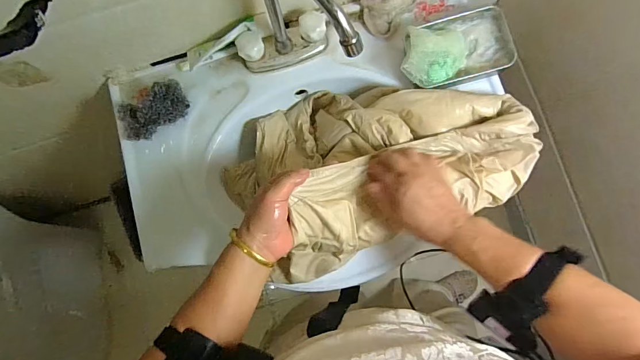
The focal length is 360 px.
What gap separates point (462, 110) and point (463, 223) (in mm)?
181

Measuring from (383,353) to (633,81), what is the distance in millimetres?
528

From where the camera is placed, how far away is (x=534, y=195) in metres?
0.822

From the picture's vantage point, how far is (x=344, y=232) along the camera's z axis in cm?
46.9

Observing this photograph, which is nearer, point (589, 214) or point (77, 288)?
point (589, 214)

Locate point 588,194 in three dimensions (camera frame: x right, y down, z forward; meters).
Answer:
(0.485, 0.025, 0.658)

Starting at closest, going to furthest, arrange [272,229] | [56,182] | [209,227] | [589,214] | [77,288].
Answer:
[272,229], [209,227], [589,214], [56,182], [77,288]

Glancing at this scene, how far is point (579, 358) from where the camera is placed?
1.073 ft

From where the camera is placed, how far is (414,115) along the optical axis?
20.64 inches

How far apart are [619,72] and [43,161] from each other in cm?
131.3

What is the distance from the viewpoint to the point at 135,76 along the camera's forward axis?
2.029 feet

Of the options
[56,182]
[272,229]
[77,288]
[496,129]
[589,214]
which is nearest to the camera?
[272,229]

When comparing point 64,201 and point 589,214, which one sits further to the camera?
point 64,201

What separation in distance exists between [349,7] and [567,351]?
552 mm

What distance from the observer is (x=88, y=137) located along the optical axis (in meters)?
1.116

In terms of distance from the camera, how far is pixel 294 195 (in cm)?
41.9

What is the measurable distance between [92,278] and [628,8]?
1500mm

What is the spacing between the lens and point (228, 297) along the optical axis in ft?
1.208

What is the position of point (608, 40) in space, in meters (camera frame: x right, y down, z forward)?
(0.422, -0.204, 0.532)

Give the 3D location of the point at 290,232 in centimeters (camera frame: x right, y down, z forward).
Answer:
(-3.3, 6.0, 41.8)

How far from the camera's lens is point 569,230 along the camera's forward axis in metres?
0.733

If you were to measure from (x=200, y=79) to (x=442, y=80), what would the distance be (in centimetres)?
38.4

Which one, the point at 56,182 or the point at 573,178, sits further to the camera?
the point at 56,182
